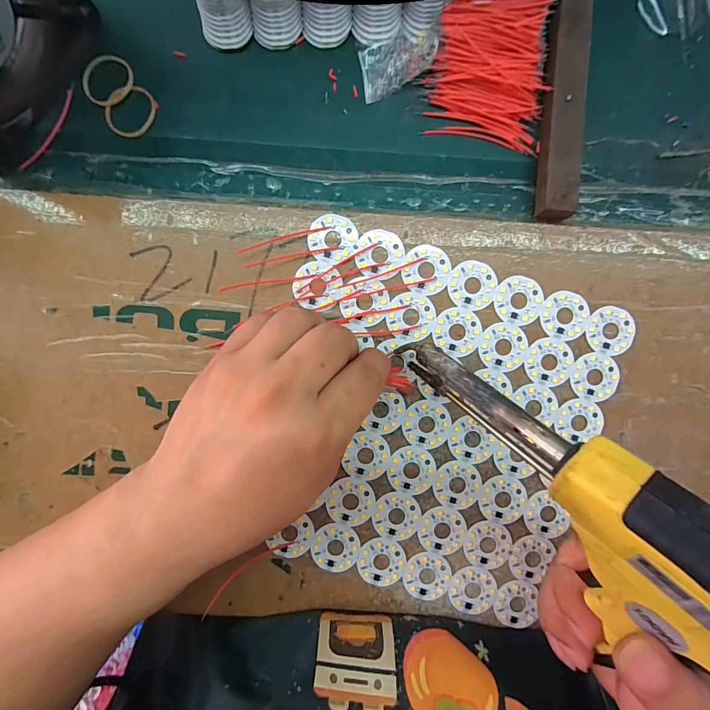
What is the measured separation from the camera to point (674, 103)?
0.746 ft

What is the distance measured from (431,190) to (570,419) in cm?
17.1

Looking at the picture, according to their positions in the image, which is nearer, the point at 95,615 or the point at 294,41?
the point at 95,615

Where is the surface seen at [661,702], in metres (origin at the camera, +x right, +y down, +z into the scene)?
(0.113, 0.128, 0.132)

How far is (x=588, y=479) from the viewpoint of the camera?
5.19 inches

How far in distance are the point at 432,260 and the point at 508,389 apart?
0.10 meters

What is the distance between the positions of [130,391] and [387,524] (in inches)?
7.17

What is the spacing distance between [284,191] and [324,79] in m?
0.07

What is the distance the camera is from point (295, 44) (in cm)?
22.5

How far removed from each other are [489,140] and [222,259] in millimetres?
185

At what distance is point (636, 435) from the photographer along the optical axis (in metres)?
0.23

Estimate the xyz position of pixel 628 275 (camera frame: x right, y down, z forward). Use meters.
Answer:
(0.173, -0.051, 0.226)

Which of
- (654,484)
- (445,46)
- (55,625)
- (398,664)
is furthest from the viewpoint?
(445,46)

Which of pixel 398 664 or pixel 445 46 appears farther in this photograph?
pixel 445 46

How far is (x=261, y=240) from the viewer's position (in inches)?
8.81

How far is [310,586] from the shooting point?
22.8cm

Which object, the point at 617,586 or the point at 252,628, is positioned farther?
the point at 252,628

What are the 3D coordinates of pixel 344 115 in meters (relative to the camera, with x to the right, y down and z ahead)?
(-0.007, -0.152, 0.227)

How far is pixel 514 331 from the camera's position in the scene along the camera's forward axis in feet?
0.74

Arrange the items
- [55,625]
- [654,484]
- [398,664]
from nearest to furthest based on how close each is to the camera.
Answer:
[654,484] → [55,625] → [398,664]

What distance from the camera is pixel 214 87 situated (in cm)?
22.6

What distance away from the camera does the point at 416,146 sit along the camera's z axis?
8.96 inches

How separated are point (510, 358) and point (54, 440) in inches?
11.46
